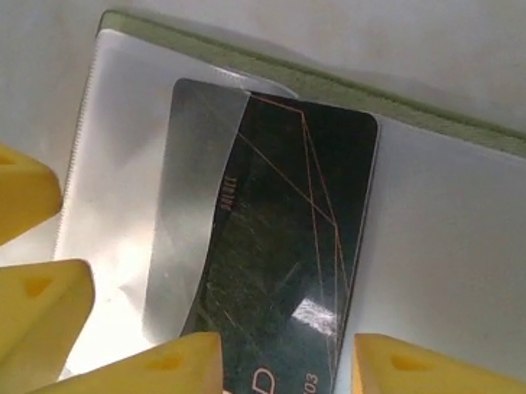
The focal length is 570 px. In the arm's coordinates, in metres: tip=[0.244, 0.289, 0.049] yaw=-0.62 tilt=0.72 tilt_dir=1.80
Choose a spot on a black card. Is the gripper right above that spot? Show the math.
Black card: at (286, 217)
Going straight down, the gripper lands at: (378, 309)
Error right in the image ≈ -0.019 m
Error up in the image ≈ 0.020 m
Image right, in the arm's axes = (cos(yaw), sin(yaw)) = (cos(-0.62), sin(-0.62)) = (0.814, -0.581)
Image up, in the arm's axes = (-sin(yaw), cos(yaw)) = (0.581, 0.814)
Move = error right × image right + error up × image up = -0.019 × (0.814, -0.581) + 0.020 × (0.581, 0.814) = (-0.004, 0.027) m
Goal = tip + move = (0.244, 0.289) + (-0.004, 0.027) = (0.240, 0.316) m
Distance to move = √((-0.004)² + 0.027²) = 0.027 m
Lined up (within 0.02 m)? 0.027 ≥ 0.02, so no
